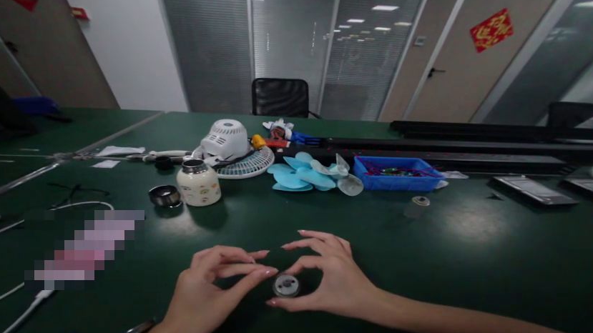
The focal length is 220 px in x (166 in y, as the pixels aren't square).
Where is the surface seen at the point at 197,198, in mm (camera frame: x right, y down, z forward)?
(-195, 85, 437)

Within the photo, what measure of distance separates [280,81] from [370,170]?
1.383 metres

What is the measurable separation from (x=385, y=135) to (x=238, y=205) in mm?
796

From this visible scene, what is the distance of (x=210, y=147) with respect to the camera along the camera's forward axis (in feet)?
1.716

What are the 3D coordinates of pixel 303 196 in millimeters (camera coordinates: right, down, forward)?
(16, 94, 518)

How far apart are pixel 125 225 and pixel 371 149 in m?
0.639

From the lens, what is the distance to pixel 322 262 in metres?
0.258

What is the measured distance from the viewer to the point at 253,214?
45.4cm

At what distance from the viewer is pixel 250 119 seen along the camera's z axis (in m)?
1.593

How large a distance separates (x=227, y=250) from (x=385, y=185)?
0.442 meters

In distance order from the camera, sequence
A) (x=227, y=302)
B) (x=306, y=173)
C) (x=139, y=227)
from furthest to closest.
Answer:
(x=306, y=173)
(x=139, y=227)
(x=227, y=302)

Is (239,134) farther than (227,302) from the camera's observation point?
Yes

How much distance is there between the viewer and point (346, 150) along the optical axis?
2.214ft

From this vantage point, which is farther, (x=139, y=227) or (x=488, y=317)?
(x=139, y=227)

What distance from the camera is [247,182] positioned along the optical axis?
559 mm

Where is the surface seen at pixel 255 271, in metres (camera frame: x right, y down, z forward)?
(-0.046, 0.157, 0.243)

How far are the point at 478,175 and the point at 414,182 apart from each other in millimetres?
278

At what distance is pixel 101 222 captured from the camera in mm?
363

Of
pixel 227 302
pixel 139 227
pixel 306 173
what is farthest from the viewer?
pixel 306 173

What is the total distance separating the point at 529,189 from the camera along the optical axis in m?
0.579

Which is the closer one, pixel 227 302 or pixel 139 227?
pixel 227 302

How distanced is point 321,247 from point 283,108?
5.424 ft

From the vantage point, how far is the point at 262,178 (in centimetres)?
57.5
